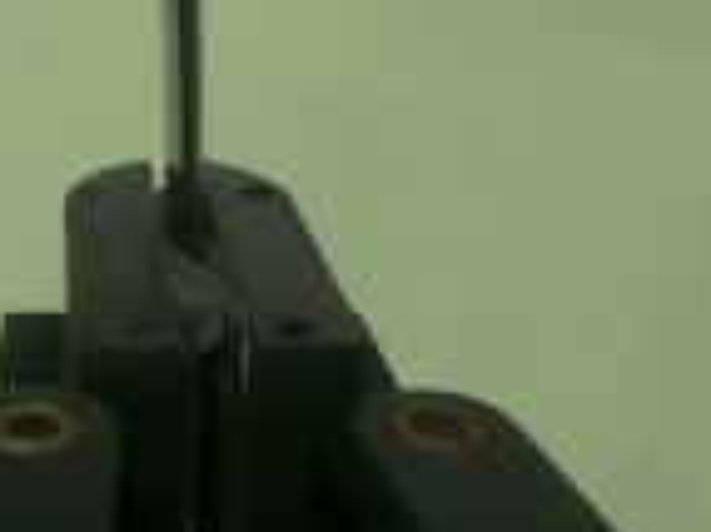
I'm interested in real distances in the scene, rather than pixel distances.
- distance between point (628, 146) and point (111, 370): 13.2 cm
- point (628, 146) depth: 19.3 cm
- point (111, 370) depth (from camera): 7.9 cm
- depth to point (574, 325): 18.4 cm
